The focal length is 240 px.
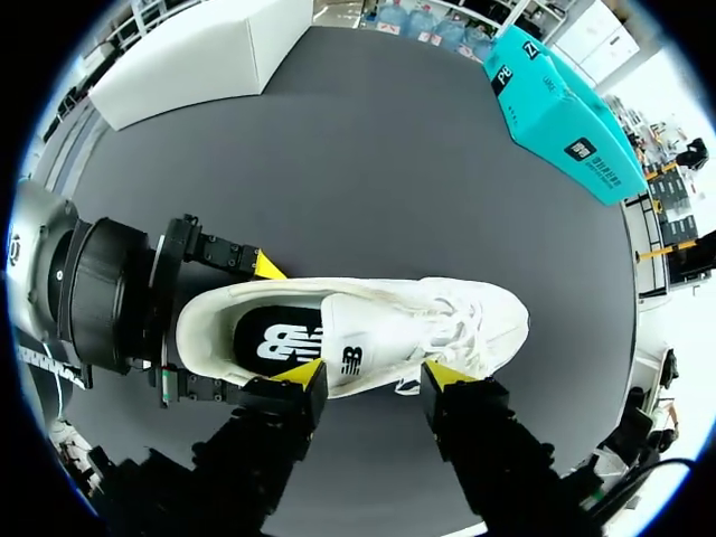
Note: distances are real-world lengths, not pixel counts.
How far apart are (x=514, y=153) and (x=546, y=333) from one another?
28.7 centimetres

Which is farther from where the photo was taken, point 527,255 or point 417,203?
point 527,255

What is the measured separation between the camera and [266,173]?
22.0cm

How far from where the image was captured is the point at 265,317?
0.17 m

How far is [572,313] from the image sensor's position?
0.927ft

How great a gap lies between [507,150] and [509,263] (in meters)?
0.20

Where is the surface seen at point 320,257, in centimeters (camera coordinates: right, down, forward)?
(-5.2, -1.7, 22.0)

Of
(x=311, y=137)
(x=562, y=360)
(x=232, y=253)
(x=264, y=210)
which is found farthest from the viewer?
(x=562, y=360)

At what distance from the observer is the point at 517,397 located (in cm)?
24.2

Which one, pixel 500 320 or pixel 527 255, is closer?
pixel 500 320

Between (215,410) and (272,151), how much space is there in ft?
0.96

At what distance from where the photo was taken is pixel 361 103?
25.7 centimetres

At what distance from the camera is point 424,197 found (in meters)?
0.25

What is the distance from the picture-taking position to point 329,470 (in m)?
0.19

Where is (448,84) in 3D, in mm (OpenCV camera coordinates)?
(130, -339, 300)

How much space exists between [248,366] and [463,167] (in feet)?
1.06

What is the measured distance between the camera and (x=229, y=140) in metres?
0.22

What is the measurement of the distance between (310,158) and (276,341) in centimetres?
19.4

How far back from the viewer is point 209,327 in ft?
0.37

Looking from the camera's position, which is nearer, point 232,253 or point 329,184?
point 232,253

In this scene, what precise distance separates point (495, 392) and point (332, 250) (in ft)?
0.61

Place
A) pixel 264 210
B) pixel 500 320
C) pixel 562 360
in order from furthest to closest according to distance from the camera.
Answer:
pixel 562 360, pixel 264 210, pixel 500 320

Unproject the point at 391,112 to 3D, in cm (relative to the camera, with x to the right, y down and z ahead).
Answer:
(2.2, -22.1, 26.3)
